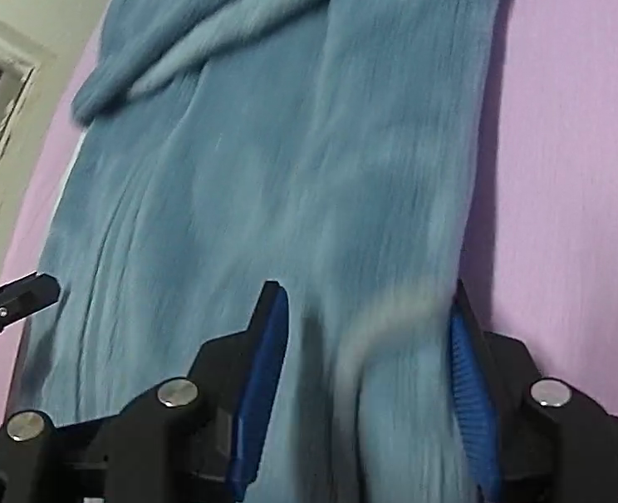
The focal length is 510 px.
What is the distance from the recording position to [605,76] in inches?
4.56

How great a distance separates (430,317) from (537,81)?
0.077 metres

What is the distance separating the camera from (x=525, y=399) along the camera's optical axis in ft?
0.251

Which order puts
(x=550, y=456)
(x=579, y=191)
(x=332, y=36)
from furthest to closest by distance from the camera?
1. (x=332, y=36)
2. (x=579, y=191)
3. (x=550, y=456)

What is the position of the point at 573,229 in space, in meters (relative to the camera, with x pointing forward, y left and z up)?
(0.113, -0.064, 0.004)

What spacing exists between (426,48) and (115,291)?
181 mm

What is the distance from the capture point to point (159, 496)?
62 millimetres

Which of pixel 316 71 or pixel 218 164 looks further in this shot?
pixel 218 164

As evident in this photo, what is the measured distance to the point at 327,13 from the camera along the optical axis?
0.193 m

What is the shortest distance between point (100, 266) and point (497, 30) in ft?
0.735

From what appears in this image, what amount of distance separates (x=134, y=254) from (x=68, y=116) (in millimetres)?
395

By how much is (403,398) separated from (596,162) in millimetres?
75

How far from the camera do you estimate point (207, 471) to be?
0.237ft

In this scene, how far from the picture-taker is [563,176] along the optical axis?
119 mm

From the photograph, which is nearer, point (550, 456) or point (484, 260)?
point (550, 456)

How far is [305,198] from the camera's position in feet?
0.530

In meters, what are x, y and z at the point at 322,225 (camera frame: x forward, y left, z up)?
(0.150, -0.004, 0.007)

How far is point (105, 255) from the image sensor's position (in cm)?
26.3

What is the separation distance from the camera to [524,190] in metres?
0.126

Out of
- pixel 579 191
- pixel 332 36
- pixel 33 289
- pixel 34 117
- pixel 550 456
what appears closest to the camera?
pixel 550 456

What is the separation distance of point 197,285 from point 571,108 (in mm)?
145

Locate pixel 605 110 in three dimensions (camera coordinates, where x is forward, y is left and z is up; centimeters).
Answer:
(11.4, -7.7, 3.5)
